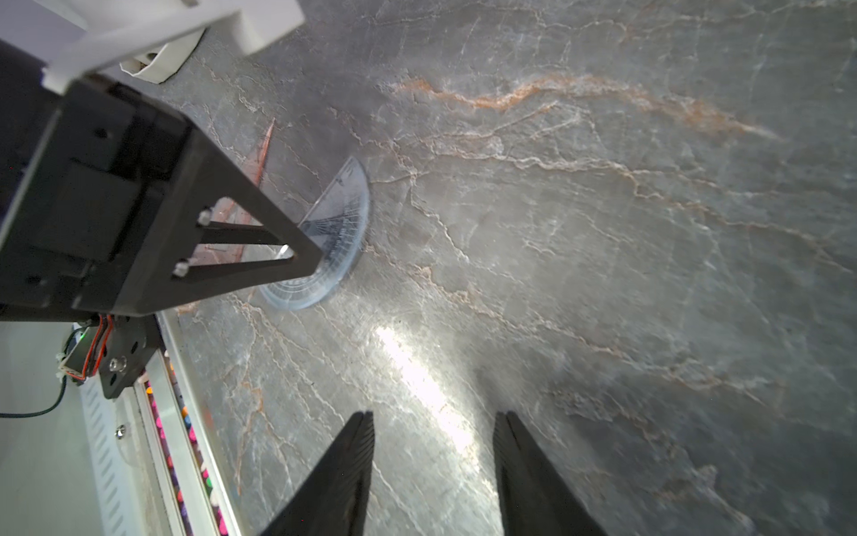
Q1. Figure out the distance from the fingertips to the triangle. Report lengths in inches. Leave out the unit.
A1. 9.1

Q2. Figure out the distance from the fingertips to the protractor. Report lengths in inches. Leave out the unit.
A2. 5.2

